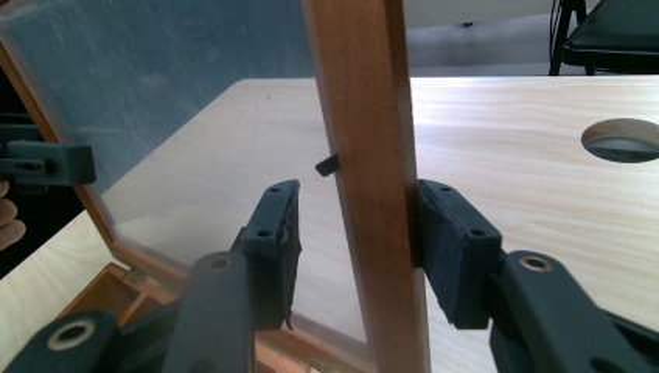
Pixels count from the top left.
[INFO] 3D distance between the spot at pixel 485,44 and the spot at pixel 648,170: 166.7 centimetres
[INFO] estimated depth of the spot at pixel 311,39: 7.4 centimetres
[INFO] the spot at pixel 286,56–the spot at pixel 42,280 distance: 44.9 centimetres
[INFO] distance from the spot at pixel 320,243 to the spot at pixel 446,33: 206.2 centimetres
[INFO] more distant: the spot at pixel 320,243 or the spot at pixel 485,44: the spot at pixel 485,44
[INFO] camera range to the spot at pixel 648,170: 21.8 centimetres
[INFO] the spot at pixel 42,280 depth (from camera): 37.6 centimetres
